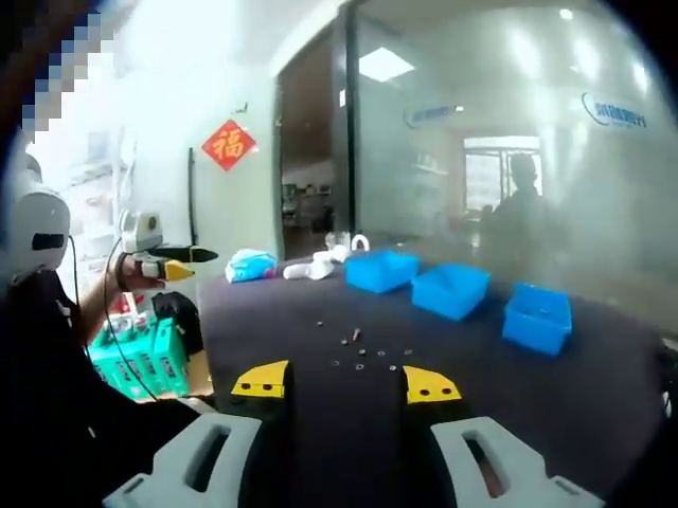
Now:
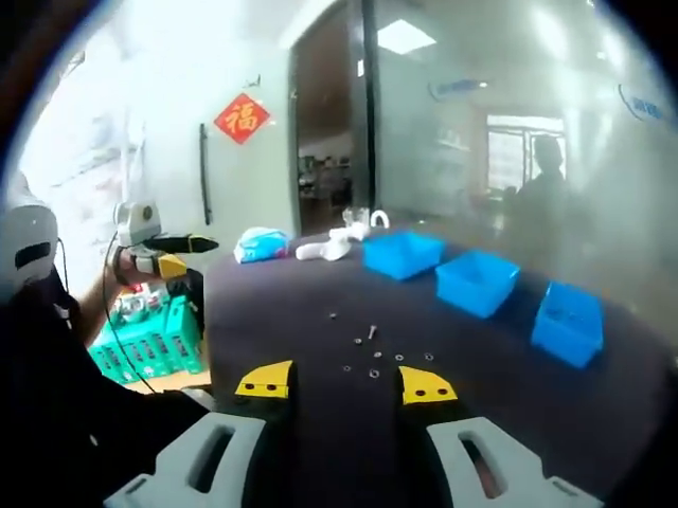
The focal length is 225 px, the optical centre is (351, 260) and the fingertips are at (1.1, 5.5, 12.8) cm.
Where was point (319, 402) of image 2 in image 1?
[315, 406]
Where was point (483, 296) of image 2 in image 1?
[455, 301]
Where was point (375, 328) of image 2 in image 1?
[359, 331]
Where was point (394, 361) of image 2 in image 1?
[377, 357]
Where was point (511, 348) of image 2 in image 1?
[484, 343]
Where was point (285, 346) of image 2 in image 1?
[278, 353]
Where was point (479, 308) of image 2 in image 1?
[452, 311]
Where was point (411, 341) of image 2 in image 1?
[392, 341]
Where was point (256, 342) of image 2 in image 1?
[251, 351]
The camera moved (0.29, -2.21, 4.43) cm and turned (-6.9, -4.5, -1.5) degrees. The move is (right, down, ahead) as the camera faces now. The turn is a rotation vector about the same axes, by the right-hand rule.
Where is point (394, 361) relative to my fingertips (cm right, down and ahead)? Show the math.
Same point in image 1: (377, 357)
Lens distortion: small
Without the rotation = (377, 357) rotated by (6.9, 4.5, 1.5) degrees = (391, 328)
Parallax in y = 328 - 361 = -33 px
Pixels from centre = 328 - 260 = 68 px
Depth = (focal length * move down - pixels from centre * move ahead) / parallax = (225 * (-2.21) - 68 * 4.43) / (-33) = (-497.25 - 301.24) / (-33) = -798.49 / (-33) = 24.2 cm
Right of the camera ≈ 5.1 cm
Down from the camera ≈ 11.8 cm
From the fingertips = (right, down, depth) - fingertips = (5.1, 11.8, 24.2) - (1.1, 5.5, 12.8) = (4.0, 6.3, 11.4) cm
Is that point where the fingertips would close? no
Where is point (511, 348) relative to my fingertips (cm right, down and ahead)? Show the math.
Same point in image 1: (484, 343)
Lens distortion: too large to triangulate
Depth ≈ 23.3 cm
Right of the camera ≈ 21.8 cm
Down from the camera ≈ 12.0 cm
From the fingertips = (right, down, depth) - fingertips = (21.8, 12.0, 23.3) - (1.1, 5.5, 12.8) = (20.7, 6.5, 10.5) cm
Is that point where the fingertips would close? no
